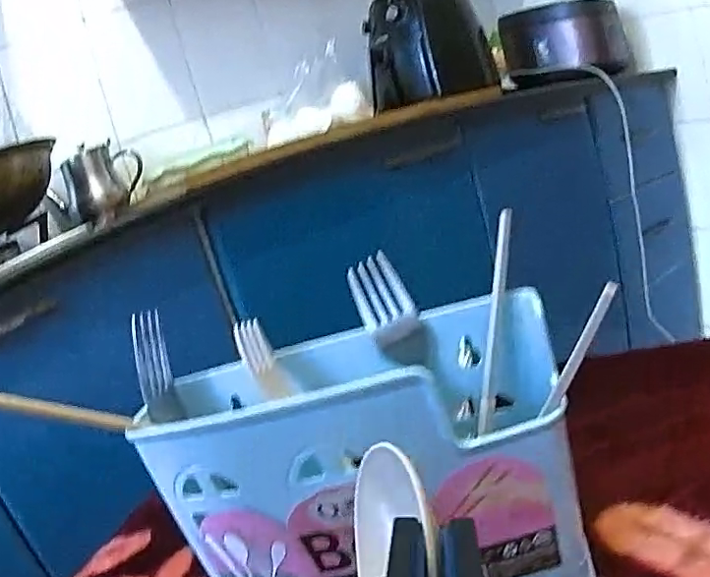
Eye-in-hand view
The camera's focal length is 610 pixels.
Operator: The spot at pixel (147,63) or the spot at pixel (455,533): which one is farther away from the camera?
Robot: the spot at pixel (147,63)
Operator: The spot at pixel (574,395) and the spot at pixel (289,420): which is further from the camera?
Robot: the spot at pixel (574,395)
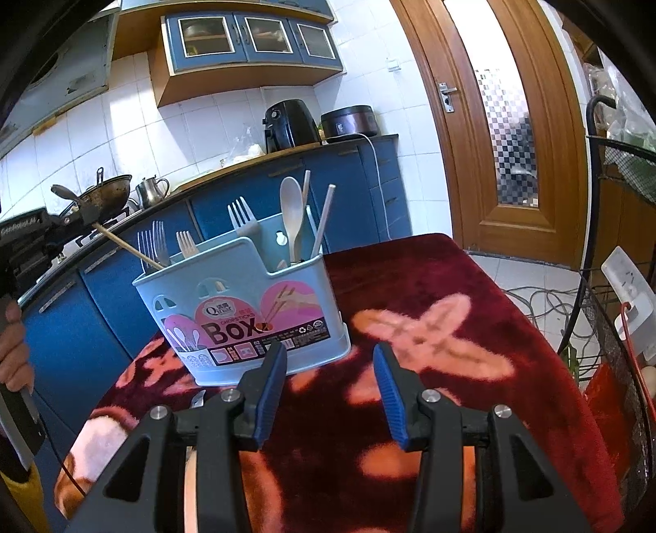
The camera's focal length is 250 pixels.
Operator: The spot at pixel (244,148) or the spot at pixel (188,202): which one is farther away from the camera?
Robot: the spot at pixel (244,148)
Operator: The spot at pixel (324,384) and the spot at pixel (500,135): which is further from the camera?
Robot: the spot at pixel (500,135)
